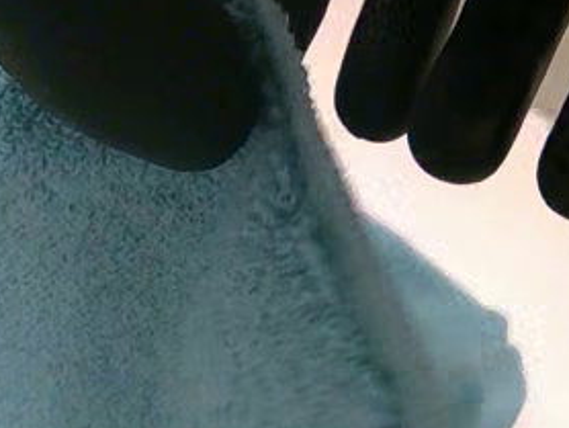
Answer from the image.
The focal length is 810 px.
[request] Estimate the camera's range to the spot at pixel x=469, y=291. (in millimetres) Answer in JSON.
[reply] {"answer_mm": 397}
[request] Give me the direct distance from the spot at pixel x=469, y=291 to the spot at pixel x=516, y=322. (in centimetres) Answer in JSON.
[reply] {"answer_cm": 2.7}
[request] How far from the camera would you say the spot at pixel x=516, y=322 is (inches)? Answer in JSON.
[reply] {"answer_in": 15.5}
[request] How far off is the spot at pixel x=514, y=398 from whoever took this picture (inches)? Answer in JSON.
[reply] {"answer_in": 13.7}
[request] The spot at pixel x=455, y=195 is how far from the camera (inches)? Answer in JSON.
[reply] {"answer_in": 18.6}
